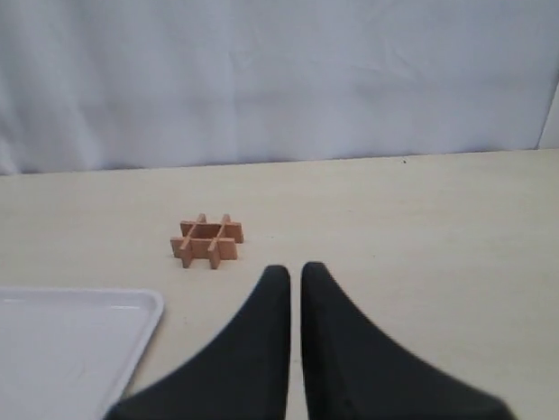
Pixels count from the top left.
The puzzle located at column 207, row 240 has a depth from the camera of 49.4 centimetres.
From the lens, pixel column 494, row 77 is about 63.0 centimetres away.
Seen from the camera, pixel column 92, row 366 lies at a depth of 38.6 centimetres.
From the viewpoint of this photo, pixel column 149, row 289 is 46.9 centimetres away.
